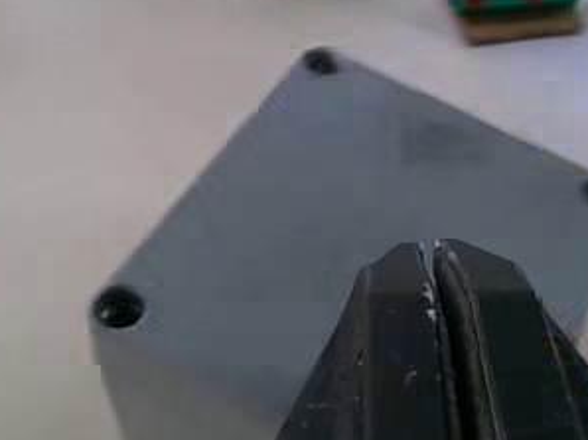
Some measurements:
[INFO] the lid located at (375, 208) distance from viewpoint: 14.3 centimetres
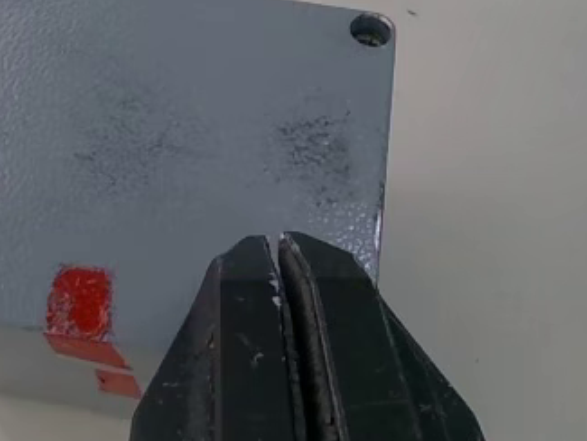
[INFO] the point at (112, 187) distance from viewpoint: 10.9 centimetres
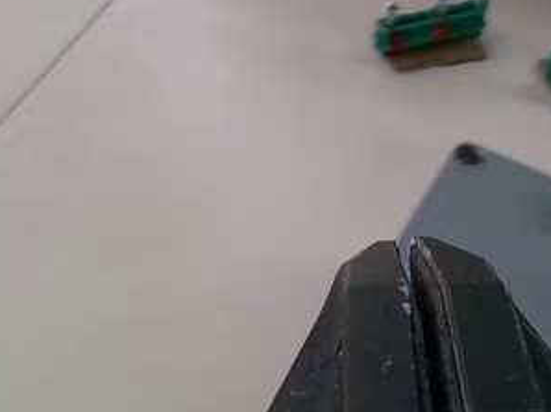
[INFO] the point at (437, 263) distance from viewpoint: 8.0 centimetres
